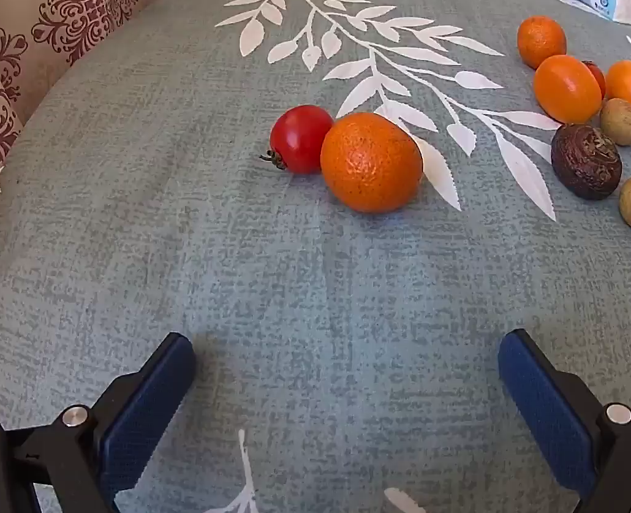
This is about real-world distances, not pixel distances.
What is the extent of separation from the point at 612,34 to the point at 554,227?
0.29m

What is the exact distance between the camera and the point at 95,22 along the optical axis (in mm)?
250

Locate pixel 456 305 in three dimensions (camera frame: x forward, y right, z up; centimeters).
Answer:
(11.7, 4.6, -1.7)

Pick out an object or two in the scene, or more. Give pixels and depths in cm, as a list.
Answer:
- tomato (299,138): 14.0 cm
- orange (371,162): 12.1 cm

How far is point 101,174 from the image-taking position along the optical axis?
15.2 cm

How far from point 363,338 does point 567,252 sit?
0.09 meters

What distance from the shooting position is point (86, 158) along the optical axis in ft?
0.52

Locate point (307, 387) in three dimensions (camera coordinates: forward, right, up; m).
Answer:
(0.107, -0.003, -0.039)

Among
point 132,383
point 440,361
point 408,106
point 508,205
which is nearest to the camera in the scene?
point 132,383

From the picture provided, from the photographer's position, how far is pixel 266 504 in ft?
0.30

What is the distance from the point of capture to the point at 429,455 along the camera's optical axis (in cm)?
9.4

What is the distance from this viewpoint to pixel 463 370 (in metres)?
0.10

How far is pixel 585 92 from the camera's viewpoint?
14.4 cm

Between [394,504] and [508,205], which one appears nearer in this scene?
[394,504]

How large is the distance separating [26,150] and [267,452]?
0.19m

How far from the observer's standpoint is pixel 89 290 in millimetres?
123

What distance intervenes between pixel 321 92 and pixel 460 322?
0.456 feet

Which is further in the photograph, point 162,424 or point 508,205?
point 508,205
